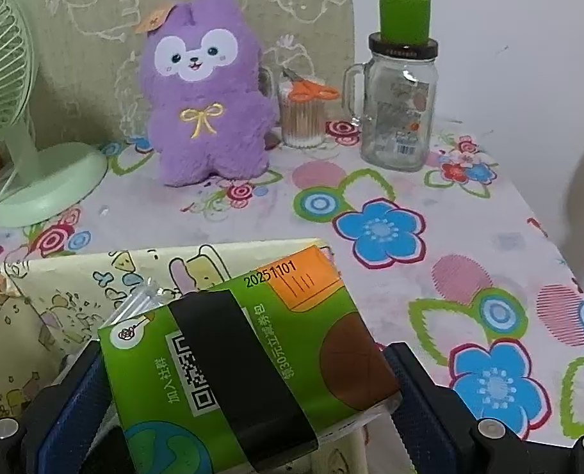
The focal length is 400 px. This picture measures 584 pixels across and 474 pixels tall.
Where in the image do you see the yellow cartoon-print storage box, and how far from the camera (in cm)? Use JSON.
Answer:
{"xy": [20, 317], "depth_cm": 19.5}

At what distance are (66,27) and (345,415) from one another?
1.775ft

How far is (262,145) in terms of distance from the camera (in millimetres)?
413

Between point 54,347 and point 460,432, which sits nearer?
point 460,432

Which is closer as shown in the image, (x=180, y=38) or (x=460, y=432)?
(x=460, y=432)

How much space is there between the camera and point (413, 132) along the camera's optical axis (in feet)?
1.253

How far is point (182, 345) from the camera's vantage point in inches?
3.87

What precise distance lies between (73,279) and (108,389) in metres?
0.119

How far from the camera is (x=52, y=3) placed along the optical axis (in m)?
0.376

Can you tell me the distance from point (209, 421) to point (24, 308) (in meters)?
0.180

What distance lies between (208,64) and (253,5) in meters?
0.121

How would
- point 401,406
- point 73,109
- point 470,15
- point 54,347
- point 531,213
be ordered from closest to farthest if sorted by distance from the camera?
point 401,406 → point 54,347 → point 531,213 → point 470,15 → point 73,109

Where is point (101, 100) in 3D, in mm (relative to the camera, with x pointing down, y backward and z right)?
(-193, -480, -261)

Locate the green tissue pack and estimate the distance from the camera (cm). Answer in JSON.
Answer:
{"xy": [244, 375], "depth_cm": 9.6}

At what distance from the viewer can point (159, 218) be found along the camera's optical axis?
37.7cm

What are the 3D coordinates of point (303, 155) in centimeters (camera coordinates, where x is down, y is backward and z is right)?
(-9.4, -45.0, 1.4)

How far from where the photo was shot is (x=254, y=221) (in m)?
0.365

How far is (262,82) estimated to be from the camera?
1.469 feet

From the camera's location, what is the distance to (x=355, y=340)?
10.2cm
